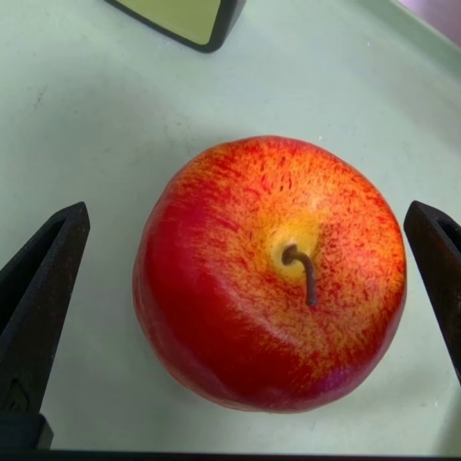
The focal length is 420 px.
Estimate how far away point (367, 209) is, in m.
0.108
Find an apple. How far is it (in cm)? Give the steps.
Pixel: (269, 273)
Edge pixels: (142, 236), (401, 316)
Span in pixels = sqrt((401 - 142)**2 + (316 - 236)**2) = 271 px
Actual span ~ 6.9 cm
Distance from the camera = focal length * actual span / span in pixels = 420 * 6.9 / 271 = 10.7 cm
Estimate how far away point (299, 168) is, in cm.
10.7
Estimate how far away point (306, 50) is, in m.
0.197
